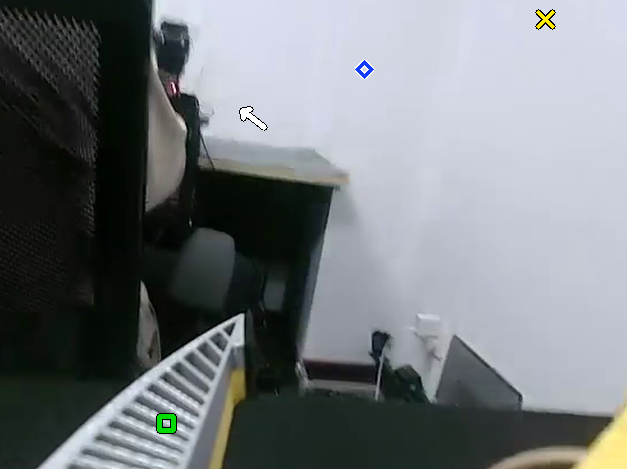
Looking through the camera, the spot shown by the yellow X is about 1.096 meters away.
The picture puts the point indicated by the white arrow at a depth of 1.581 meters.
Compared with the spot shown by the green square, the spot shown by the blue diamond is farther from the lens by 1.404 meters.
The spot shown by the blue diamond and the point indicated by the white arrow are 0.384 meters apart.
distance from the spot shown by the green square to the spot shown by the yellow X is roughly 1.217 meters
